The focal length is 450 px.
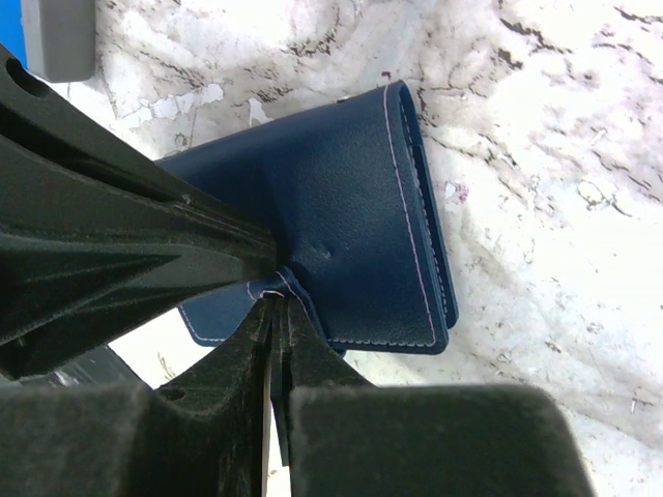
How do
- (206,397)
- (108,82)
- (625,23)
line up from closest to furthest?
(206,397)
(625,23)
(108,82)

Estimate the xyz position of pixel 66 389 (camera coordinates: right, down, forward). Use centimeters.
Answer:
(-2.0, 1.1, 3.2)

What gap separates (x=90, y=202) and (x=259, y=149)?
0.058 meters

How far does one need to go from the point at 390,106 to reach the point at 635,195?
0.202 feet

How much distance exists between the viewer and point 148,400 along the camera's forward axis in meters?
0.034

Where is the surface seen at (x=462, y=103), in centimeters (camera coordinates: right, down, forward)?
(3.4, -3.8, 11.9)

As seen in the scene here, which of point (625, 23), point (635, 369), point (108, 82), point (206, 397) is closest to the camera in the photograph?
point (206, 397)

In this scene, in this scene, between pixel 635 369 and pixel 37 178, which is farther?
pixel 635 369

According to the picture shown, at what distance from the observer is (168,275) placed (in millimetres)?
119

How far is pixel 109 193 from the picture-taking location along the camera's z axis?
0.091 metres

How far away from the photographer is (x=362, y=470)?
0.030 meters

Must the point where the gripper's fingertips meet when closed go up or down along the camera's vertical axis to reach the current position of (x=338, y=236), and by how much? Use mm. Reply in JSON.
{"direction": "up", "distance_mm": 23}

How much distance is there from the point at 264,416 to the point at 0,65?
0.090 meters

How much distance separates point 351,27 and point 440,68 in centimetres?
2.8

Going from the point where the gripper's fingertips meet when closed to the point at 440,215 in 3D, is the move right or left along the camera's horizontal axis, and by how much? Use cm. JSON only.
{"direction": "right", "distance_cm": 4.9}

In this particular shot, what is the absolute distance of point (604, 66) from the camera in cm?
10.4

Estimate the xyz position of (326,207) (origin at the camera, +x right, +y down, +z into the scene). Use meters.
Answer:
(-0.002, -0.012, 0.130)

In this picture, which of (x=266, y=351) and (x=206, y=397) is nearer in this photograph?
(x=206, y=397)

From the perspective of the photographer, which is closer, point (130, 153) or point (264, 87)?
point (130, 153)

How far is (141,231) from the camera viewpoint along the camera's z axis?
94 millimetres

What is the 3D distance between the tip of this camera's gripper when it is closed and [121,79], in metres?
0.109

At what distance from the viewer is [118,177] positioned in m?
0.099

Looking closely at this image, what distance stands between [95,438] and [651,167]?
0.122 m

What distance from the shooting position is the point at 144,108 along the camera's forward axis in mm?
169

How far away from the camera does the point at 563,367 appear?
0.438 feet

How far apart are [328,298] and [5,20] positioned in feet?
0.511

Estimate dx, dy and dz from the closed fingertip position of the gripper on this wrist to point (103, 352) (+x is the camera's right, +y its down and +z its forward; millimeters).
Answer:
(-117, 42, 107)
